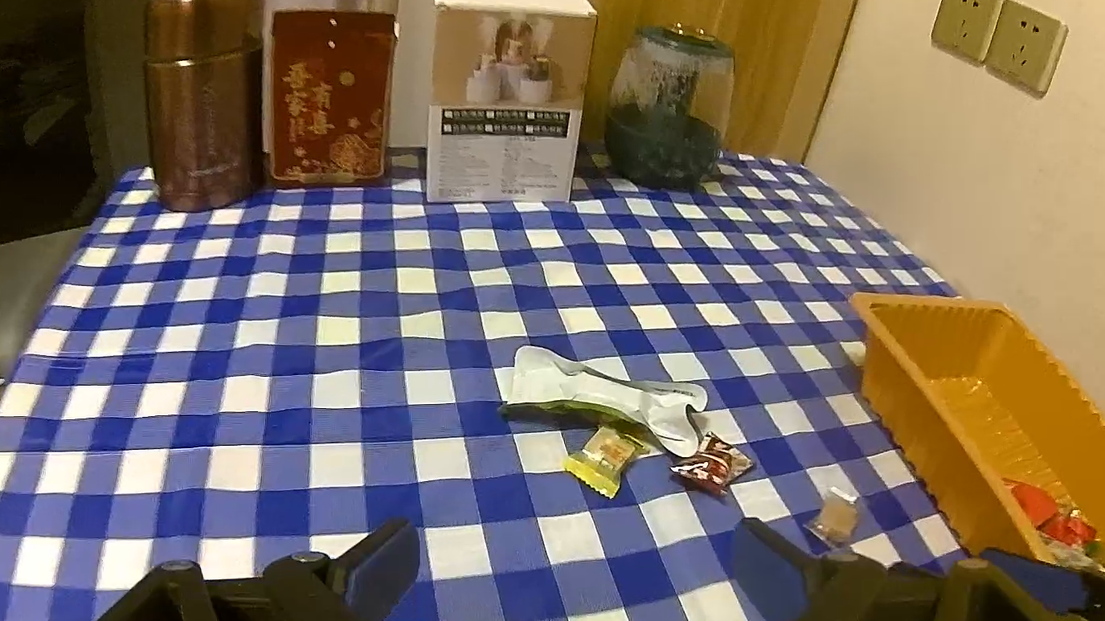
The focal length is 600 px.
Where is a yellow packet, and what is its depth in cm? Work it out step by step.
Pixel: (599, 465)
Opposite edges: (586, 484), (617, 431)
Size in pixels = √((617 − 586)² + (484 − 431)²) = 61 px
True size ≈ 3.4 cm
Distance from the camera = focal length × true size / size in pixels = 600 × 3.4 / 61 = 33.4 cm
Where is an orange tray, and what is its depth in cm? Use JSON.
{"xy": [974, 399], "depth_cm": 42.5}
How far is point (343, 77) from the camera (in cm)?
43.5
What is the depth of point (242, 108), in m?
0.422
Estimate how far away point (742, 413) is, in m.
0.370
